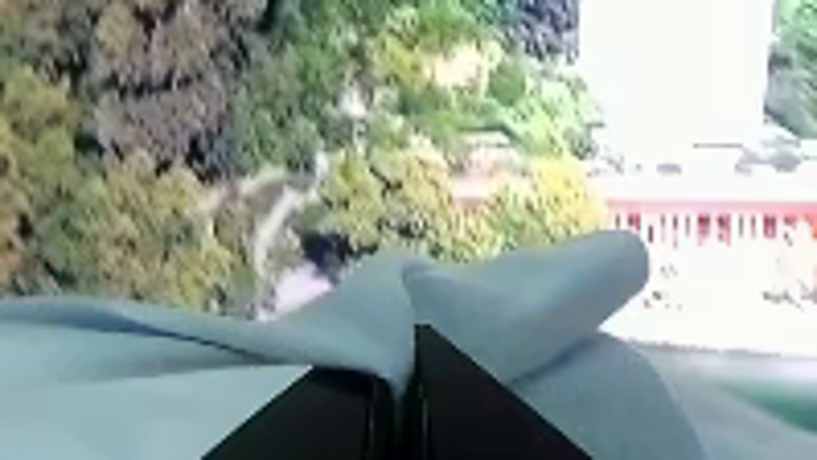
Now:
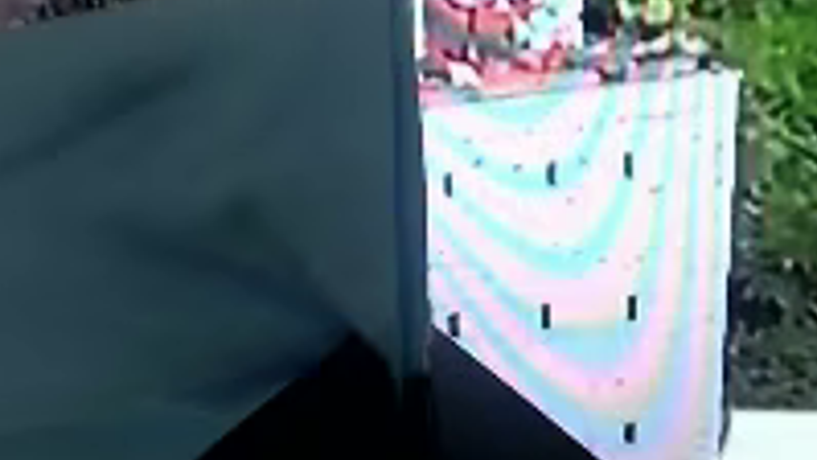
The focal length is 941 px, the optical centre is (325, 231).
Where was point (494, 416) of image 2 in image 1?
on the gripper
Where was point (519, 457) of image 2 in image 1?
on the gripper
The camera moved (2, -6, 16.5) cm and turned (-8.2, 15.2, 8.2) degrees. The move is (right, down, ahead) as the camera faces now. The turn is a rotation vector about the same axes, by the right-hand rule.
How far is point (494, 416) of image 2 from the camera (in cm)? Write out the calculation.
In image 1: it moves with the camera, so can't triangulate
Estimated depth ≈ 13.1 cm
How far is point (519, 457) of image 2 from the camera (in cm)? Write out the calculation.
In image 1: it moves with the camera, so can't triangulate
Estimated depth ≈ 11.9 cm
